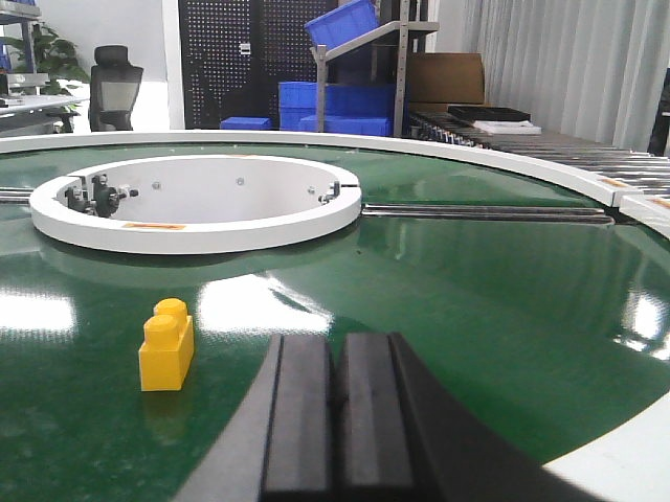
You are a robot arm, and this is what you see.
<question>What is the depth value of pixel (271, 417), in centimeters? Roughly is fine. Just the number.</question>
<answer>9</answer>
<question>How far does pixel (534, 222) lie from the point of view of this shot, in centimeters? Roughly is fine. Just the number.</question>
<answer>92</answer>
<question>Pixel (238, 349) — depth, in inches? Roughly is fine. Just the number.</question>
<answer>19</answer>
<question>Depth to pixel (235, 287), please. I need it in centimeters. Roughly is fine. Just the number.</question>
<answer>61</answer>
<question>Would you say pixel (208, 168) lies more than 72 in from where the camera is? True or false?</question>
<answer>False.</answer>
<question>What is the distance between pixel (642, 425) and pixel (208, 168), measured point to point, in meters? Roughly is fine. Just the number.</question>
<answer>1.10</answer>
